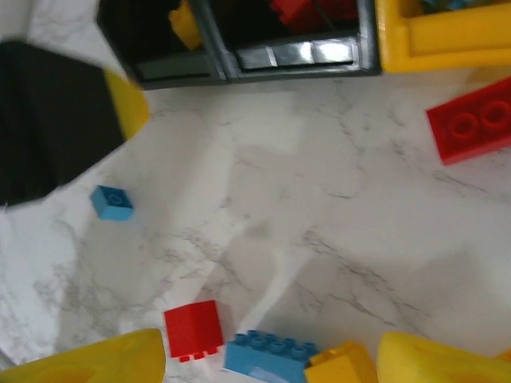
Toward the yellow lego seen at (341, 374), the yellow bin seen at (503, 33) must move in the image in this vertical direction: down.
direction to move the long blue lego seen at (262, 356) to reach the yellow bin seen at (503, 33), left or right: right
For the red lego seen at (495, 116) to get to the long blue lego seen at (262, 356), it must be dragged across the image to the left.
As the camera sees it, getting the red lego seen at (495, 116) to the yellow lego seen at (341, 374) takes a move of 8 centimeters left, 15 centimeters down and 2 centimeters forward.
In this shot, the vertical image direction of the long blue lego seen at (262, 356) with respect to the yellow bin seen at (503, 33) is down.
